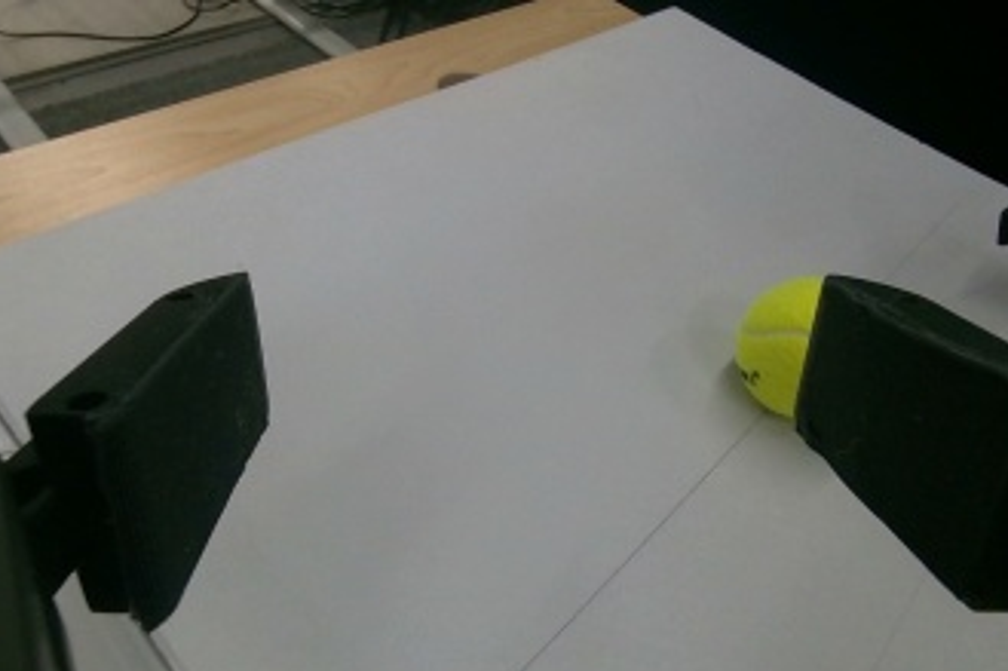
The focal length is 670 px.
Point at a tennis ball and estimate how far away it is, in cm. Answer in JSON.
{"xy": [776, 326], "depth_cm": 29.0}
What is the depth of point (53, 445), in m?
0.065
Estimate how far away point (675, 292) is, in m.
0.368
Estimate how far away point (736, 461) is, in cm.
30.1
